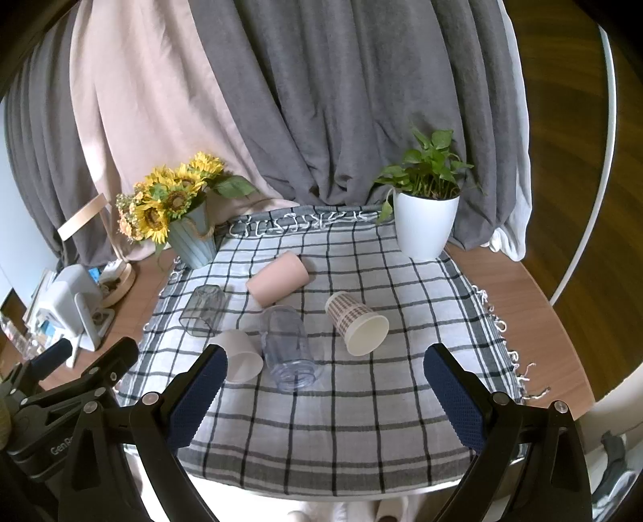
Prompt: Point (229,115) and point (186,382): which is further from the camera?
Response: point (229,115)

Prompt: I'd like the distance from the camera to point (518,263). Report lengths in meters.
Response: 0.475

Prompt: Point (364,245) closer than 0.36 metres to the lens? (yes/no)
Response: no

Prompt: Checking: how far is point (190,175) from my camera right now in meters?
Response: 0.455

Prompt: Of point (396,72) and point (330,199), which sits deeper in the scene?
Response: point (330,199)

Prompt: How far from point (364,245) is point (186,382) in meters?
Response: 0.533

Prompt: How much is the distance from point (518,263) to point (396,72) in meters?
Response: 0.528

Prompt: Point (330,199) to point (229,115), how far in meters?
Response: 0.367

